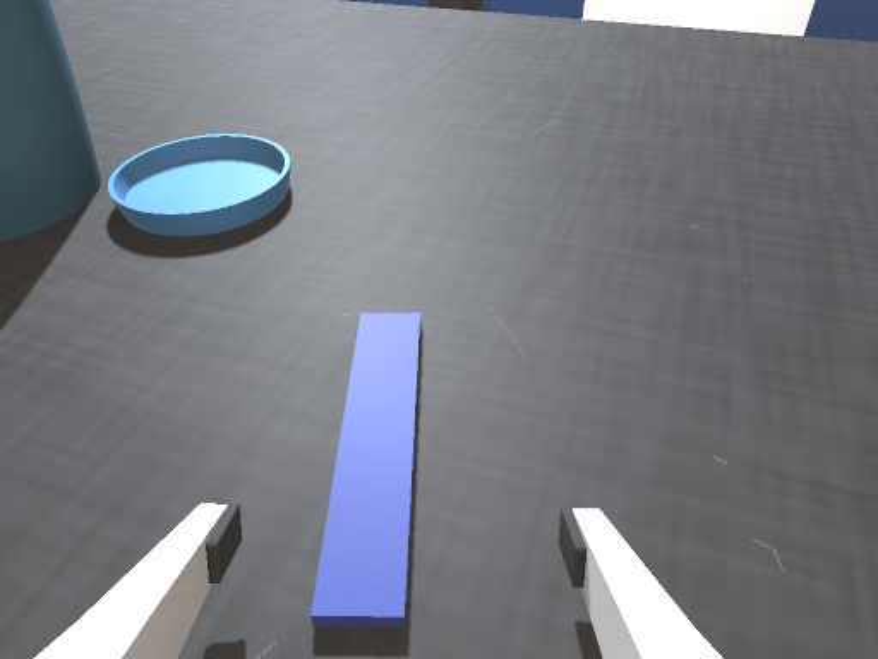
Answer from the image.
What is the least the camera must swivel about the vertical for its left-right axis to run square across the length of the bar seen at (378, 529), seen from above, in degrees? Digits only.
1

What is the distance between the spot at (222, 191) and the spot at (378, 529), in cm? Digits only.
17.3

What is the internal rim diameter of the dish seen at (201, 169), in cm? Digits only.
6.6

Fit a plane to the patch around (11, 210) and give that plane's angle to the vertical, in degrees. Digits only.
7

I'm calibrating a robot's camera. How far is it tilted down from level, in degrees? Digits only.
40

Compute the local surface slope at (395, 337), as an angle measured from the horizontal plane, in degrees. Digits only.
0

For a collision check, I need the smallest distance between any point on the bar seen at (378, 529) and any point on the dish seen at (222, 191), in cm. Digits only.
7.6

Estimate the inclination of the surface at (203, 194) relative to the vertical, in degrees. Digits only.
90

